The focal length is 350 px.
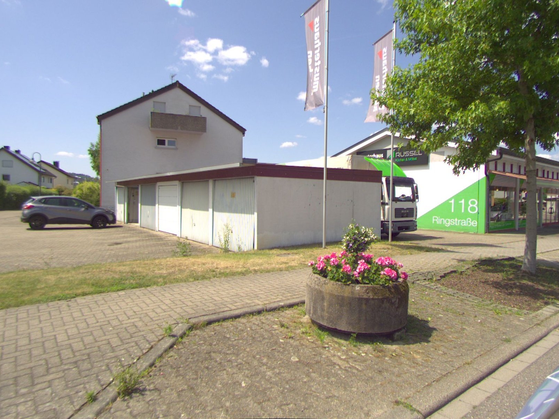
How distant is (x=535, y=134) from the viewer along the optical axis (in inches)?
275

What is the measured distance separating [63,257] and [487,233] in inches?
721

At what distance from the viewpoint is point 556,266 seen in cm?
832

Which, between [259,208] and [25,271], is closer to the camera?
[25,271]

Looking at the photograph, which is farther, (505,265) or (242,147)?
(242,147)

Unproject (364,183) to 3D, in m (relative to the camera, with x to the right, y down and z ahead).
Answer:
(2.95, -0.88, 12.05)

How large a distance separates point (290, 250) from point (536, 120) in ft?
19.2

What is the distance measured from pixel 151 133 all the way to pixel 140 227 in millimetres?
12006

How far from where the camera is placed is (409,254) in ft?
29.2

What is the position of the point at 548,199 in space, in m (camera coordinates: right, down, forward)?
(18.91, -0.68, 24.35)

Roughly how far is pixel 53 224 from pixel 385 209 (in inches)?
697

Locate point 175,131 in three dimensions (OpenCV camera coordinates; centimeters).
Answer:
(-843, -604, 2796)

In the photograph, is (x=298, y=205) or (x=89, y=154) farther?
(x=89, y=154)

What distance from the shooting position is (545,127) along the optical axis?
22.2ft

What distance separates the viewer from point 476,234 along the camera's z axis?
1715 cm

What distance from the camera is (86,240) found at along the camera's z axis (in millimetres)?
12549

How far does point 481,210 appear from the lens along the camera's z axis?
1838 centimetres

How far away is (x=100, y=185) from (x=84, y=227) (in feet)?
30.3

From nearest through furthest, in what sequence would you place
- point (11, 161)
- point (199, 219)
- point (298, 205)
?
point (298, 205)
point (199, 219)
point (11, 161)

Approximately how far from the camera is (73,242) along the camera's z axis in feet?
38.9

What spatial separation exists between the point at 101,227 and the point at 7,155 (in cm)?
6995

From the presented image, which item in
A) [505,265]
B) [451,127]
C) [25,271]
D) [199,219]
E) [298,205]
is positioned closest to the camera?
[451,127]

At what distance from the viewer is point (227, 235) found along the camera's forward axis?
984 cm
